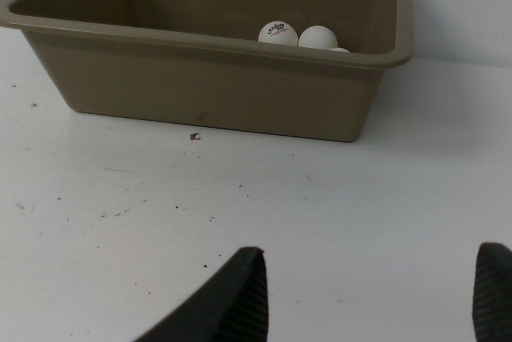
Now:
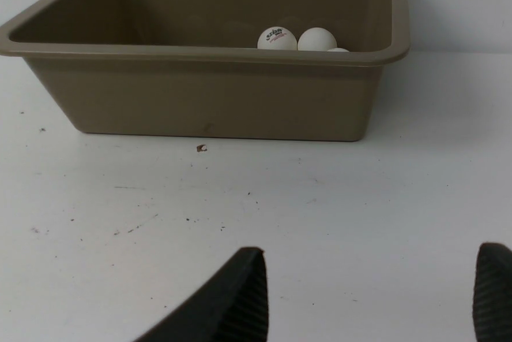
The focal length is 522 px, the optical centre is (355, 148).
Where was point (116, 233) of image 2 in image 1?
[103, 216]
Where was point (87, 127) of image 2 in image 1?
[80, 106]
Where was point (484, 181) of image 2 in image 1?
[475, 191]
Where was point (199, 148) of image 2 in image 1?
[192, 136]
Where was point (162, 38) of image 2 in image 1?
[162, 23]
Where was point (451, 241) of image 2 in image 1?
[439, 248]
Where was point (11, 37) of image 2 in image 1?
[10, 8]
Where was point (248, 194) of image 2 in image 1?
[240, 186]
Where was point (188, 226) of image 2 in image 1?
[177, 214]
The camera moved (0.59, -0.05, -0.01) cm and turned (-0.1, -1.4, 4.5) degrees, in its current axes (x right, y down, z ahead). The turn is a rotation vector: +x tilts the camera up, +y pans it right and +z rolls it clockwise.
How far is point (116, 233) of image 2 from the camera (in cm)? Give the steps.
Same point in image 1: (103, 216)
Lens distortion: small
With the camera's turn undone = (103, 216) rotated by (0.1, 1.4, -4.5) degrees = (125, 233)
Shift in x = 125 - 116 = 9 px, too small to triangulate
Depth by eye ~ 34.3 cm
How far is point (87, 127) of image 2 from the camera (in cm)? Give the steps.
Same point in image 1: (80, 106)
Lens distortion: small
With the camera's turn undone = (80, 106) rotated by (0.1, 1.4, -4.5) degrees = (94, 127)
Shift in x = 94 - 87 = 7 px, too small to triangulate
Depth by eye ~ 42.8 cm
